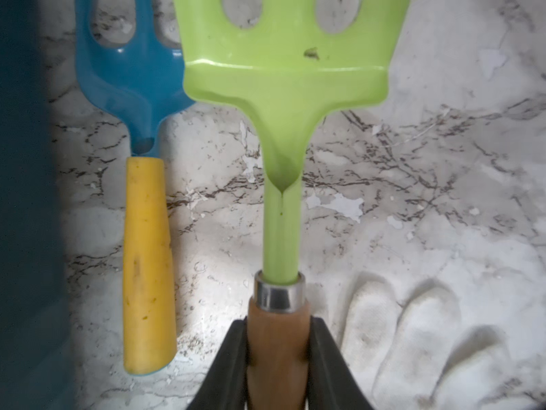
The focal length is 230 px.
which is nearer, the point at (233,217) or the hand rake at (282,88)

The hand rake at (282,88), it seems.

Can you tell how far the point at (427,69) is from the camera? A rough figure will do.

125 millimetres from the camera.

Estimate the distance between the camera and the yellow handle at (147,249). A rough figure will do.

Looks like 111 millimetres.

